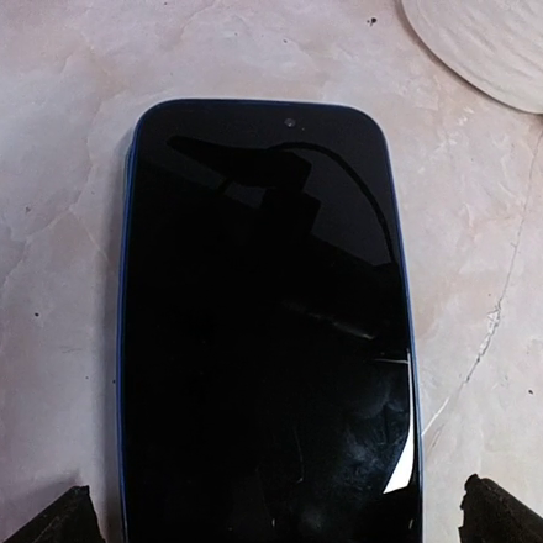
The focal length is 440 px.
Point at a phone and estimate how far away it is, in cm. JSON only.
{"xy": [269, 406], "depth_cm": 10.2}
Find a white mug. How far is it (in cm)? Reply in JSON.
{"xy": [527, 52], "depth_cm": 13.7}
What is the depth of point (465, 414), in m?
0.12
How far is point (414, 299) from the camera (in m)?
0.13
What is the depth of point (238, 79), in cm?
14.4
